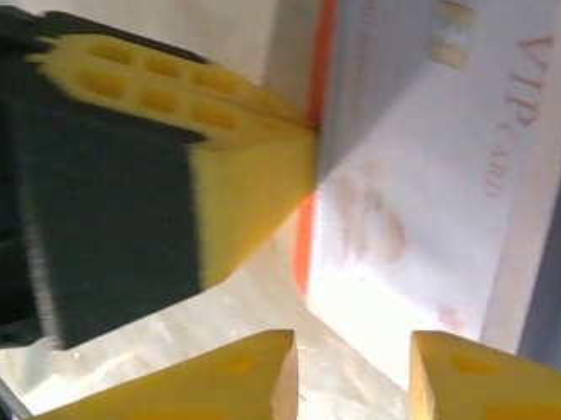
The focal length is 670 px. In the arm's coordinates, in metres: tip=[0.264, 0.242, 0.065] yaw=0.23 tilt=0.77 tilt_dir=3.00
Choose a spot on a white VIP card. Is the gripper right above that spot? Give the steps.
White VIP card: at (458, 75)
Spot straight below the gripper: (494, 276)
Offset right in the image ≈ -0.009 m
Offset up in the image ≈ 0.036 m
Image right, in the arm's axes = (cos(yaw), sin(yaw)) = (cos(0.23), sin(0.23)) = (0.974, 0.228)
Image up, in the arm's axes = (-sin(yaw), cos(yaw)) = (-0.228, 0.974)
Move = offset right × image right + offset up × image up = -0.009 × (0.974, 0.228) + 0.036 × (-0.228, 0.974) = (-0.017, 0.033) m
New position = tip + move = (0.264, 0.242) + (-0.017, 0.033) = (0.247, 0.275) m
Distance to move = √((-0.017)² + 0.033²) = 0.037 m
Lined up (within 0.02 m)? 0.037 ≥ 0.02, so no
